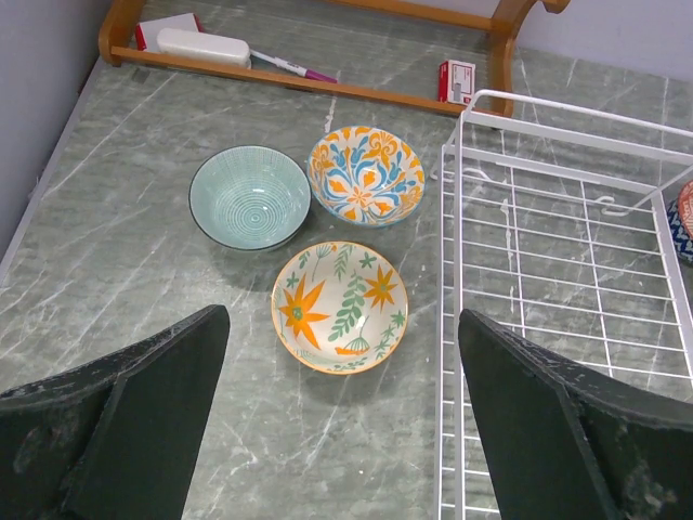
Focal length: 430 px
- For this image, determine the depth of the spot at pixel (18, 323).
- about 37.9 cm
- For this image, determine the depth of the spot at pixel (221, 273).
- about 42.3 cm
- For this image, determine the depth of the spot at pixel (69, 303).
- about 39.2 cm
- For this image, determine the depth of the spot at pixel (318, 51).
- about 55.6 cm
- For this image, determine the depth of the spot at pixel (287, 389).
- about 38.9 cm
